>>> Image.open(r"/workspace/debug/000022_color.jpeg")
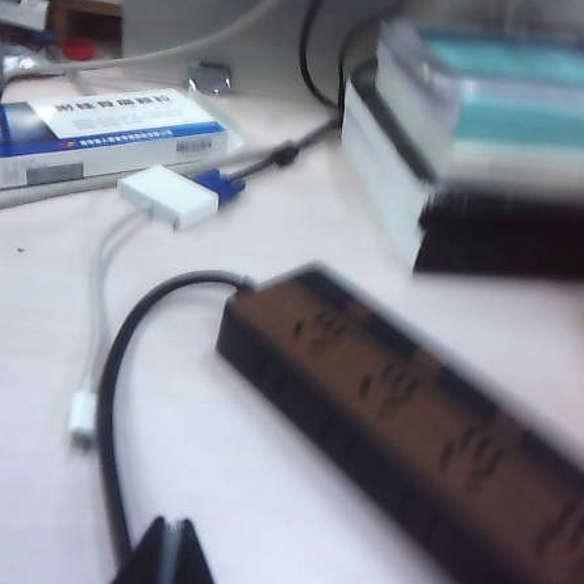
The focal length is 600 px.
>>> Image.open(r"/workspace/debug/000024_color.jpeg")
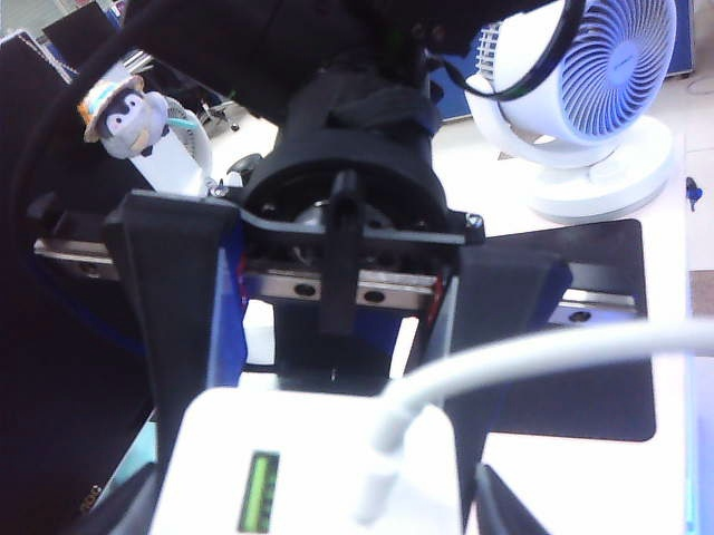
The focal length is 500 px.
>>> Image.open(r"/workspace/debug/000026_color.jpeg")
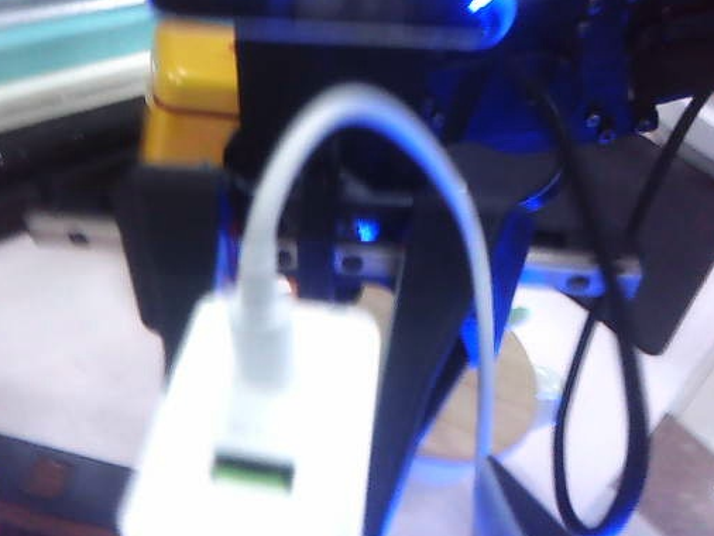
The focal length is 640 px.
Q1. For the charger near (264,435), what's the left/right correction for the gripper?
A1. 0.6 cm to the right

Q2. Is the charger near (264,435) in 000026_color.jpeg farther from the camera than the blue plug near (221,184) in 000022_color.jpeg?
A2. no

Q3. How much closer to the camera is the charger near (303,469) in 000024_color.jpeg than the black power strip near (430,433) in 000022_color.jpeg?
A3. 17.3 cm

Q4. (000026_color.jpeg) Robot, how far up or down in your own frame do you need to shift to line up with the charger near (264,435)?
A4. 0.5 cm up

